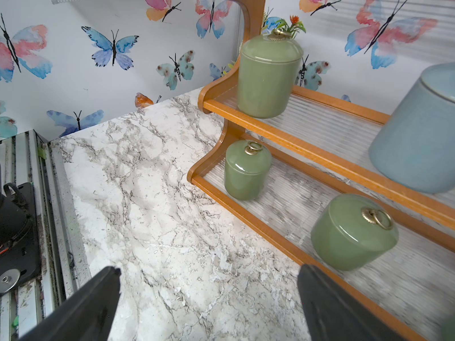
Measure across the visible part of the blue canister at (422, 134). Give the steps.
Real span ≈ 10.2 cm
Edges: (422, 72), (422, 191)
Span in the image = 191 - 72 = 119 px
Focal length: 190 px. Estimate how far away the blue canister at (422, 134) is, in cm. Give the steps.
Distance from the camera = focal length · real span / span in the image = 190 · 10.2 / 119 = 16.3 cm
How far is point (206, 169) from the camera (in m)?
0.39
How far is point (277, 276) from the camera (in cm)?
28.0
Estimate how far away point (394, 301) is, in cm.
25.6
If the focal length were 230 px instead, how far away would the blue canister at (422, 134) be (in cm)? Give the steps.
Distance from the camera = focal length · real span / span in the image = 230 · 10.2 / 119 = 19.7 cm
